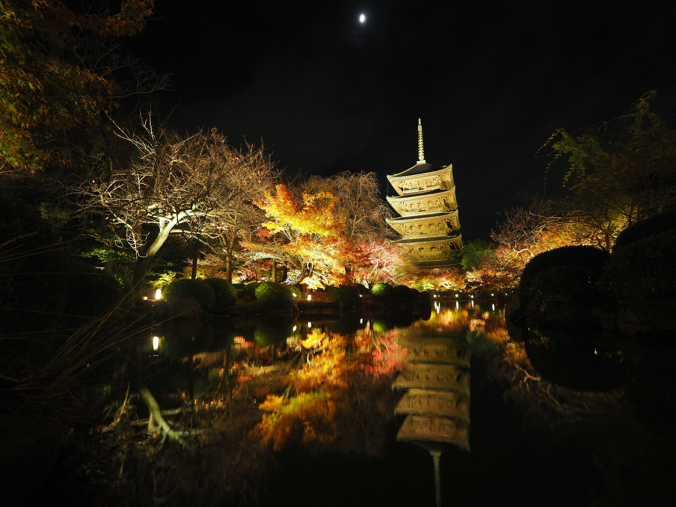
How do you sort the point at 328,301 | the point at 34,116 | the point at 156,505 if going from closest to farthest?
1. the point at 156,505
2. the point at 34,116
3. the point at 328,301

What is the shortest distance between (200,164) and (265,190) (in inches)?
132

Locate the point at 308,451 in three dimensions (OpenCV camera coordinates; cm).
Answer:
(-17, 117, 183)

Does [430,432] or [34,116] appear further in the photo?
[34,116]

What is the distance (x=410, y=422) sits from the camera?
216 centimetres

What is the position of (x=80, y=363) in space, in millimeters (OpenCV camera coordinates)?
(-1337, 573, 1663)

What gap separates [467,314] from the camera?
1229 cm

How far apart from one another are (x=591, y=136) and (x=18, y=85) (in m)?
15.2

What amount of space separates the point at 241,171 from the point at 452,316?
9.84 meters

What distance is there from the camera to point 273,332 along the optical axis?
7296mm

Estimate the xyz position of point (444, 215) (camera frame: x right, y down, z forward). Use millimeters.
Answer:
(9251, -3327, 26026)

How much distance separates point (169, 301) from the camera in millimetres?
10167

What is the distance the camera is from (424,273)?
82.6 feet

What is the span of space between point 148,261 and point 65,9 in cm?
595

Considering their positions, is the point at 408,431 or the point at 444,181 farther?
the point at 444,181

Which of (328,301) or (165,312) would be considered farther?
(328,301)

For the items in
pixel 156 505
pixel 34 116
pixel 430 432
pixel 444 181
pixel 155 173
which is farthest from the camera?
pixel 444 181

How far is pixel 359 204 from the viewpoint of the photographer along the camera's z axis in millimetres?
16148

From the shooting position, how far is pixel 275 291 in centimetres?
1241

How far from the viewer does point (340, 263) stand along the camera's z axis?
14.6 meters

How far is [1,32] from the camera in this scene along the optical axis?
5331 millimetres

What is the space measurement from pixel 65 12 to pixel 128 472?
794 centimetres

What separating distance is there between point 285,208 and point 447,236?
698 inches
